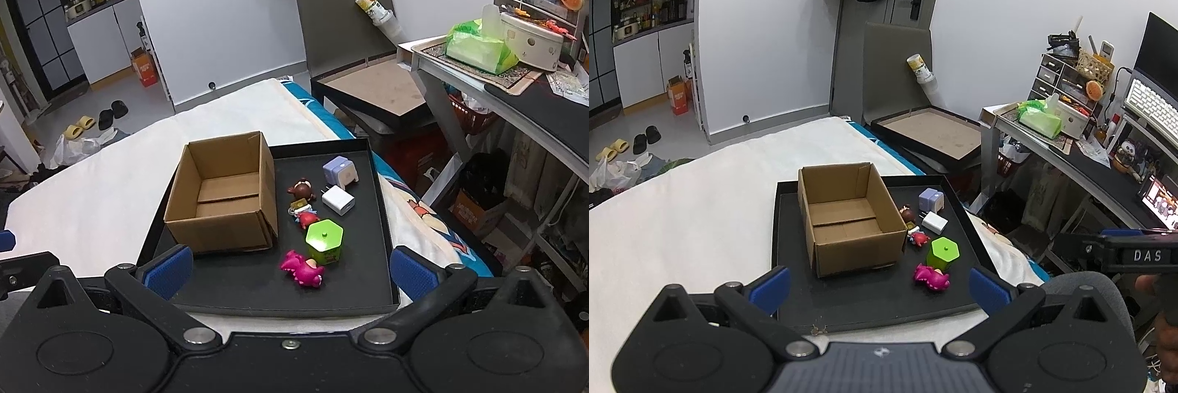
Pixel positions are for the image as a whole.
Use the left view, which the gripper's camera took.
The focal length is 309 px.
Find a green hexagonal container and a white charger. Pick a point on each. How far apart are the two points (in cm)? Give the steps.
Green hexagonal container: pixel (325, 241), depth ~ 43.8 cm
White charger: pixel (338, 200), depth ~ 52.7 cm
Offset across the image ~ 6.2 cm
Depth offset = 52.7 - 43.8 = 8.9 cm
Total distance = sqrt(offset across the image**2 + depth offset**2) = sqrt(6.2**2 + 8.9**2) = 10.8 cm
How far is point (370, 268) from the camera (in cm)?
44.9
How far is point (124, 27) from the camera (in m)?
2.31
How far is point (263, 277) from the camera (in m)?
0.46
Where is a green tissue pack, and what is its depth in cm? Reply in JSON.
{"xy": [479, 45], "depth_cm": 36.9}
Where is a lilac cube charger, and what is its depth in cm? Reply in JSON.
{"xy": [339, 169], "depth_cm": 53.9}
